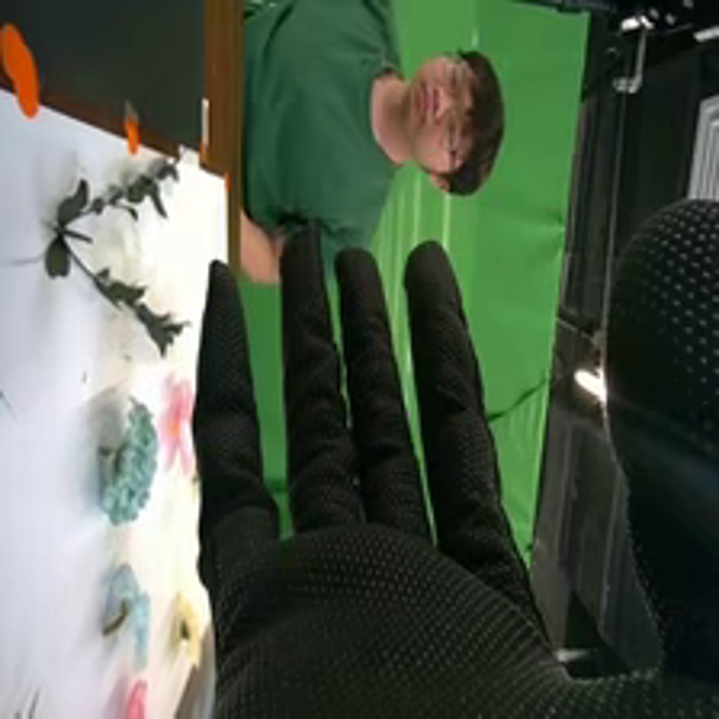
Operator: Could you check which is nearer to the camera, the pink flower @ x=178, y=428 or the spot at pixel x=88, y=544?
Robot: the spot at pixel x=88, y=544
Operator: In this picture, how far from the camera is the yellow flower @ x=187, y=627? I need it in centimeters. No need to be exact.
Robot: about 34 cm
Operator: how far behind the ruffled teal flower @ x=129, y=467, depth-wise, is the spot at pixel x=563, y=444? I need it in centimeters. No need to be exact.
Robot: about 243 cm
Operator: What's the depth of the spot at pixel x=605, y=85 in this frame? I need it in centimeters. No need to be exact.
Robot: about 243 cm
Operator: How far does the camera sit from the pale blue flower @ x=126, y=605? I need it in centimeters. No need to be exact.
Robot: about 24 cm
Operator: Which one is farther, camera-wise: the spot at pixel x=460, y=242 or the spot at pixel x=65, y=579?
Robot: the spot at pixel x=460, y=242
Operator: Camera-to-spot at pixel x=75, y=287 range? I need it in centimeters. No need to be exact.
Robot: about 20 cm
